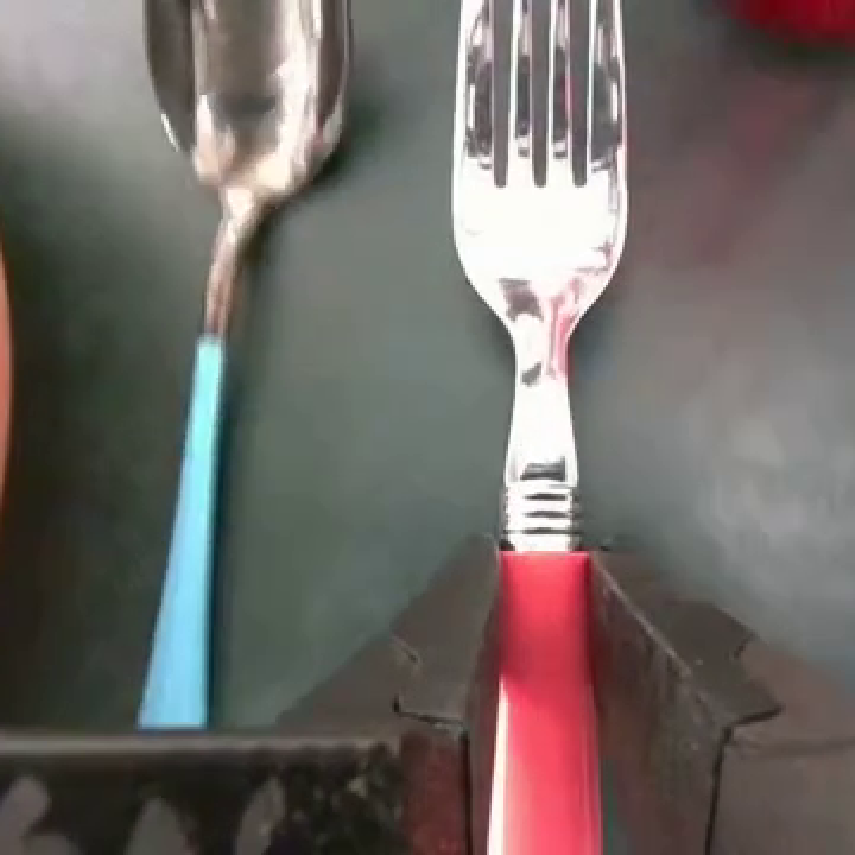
### what sideways move puts the gripper in line with the blue-handled spoon at (195, 476)?
a) right 6.1 cm b) left 6.1 cm
b

### Does the direction the gripper faces take it within 4.1 cm of the pink-handled fork at (537, 143)?
a) No b) Yes
a

